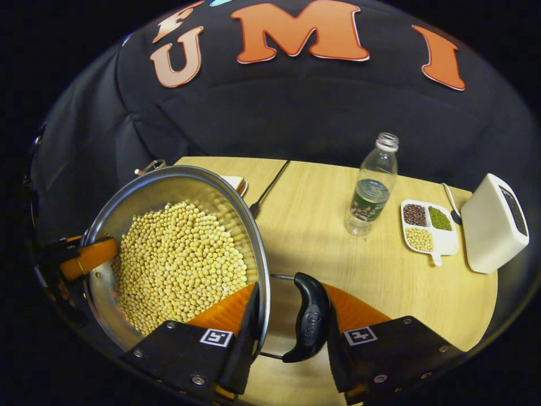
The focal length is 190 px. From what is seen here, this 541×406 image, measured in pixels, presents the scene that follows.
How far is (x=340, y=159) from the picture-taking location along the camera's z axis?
54.7 centimetres

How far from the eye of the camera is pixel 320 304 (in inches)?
3.68

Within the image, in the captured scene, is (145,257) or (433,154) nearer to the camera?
(145,257)

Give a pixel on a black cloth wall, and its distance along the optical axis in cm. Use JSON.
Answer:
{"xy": [318, 113], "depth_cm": 42.6}

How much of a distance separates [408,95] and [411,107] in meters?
0.038

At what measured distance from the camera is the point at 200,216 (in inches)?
7.86

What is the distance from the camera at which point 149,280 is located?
15.5 centimetres

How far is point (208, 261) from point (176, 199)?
0.093 m

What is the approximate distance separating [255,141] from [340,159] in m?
0.302

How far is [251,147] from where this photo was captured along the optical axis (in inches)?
24.98

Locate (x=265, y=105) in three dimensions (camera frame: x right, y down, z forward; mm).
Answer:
(-20, -329, 462)

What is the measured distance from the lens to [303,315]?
9.0 cm

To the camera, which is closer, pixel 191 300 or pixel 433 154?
pixel 191 300

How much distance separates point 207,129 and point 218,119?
0.084 meters

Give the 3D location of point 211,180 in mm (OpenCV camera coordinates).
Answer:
(-56, -24, 162)

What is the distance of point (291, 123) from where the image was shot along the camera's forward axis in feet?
1.622

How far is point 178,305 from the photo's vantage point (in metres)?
0.140

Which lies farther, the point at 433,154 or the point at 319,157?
the point at 319,157

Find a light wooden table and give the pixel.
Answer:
(318, 236)
